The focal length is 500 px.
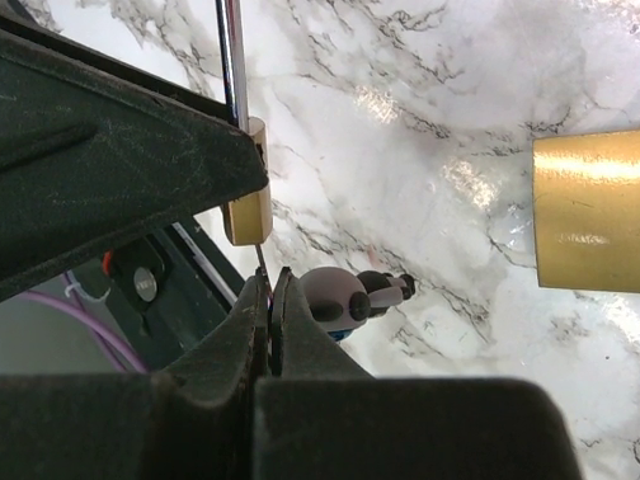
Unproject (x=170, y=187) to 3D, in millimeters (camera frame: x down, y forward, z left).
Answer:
(-11, 102, 31)

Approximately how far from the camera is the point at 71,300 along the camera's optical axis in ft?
1.65

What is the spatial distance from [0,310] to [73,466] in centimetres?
73.2

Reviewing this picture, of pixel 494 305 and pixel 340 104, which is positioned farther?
pixel 340 104

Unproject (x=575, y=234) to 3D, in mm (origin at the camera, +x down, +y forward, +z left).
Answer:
(-2, 211, -106)

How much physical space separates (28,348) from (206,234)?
1.270 feet

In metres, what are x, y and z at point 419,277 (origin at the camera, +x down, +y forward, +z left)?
(0.020, 0.277, -0.054)

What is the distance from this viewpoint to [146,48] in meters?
0.37

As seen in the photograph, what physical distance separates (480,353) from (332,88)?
0.546 ft

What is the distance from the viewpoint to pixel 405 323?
289 millimetres

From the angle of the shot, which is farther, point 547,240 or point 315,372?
point 547,240

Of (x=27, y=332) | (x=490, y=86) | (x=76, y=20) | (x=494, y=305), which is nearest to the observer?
(x=490, y=86)

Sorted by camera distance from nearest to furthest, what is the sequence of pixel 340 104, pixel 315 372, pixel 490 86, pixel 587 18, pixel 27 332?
pixel 315 372, pixel 587 18, pixel 490 86, pixel 340 104, pixel 27 332

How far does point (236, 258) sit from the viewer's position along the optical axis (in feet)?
1.18

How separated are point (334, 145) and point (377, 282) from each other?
0.14m

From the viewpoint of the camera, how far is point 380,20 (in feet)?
0.85

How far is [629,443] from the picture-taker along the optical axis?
234 millimetres

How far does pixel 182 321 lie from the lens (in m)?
0.41

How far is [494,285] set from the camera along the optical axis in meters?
0.25

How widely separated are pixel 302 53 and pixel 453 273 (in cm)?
15.3

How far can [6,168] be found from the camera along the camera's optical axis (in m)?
0.09

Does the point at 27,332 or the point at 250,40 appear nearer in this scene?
the point at 250,40

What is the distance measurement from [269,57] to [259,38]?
0.01 meters
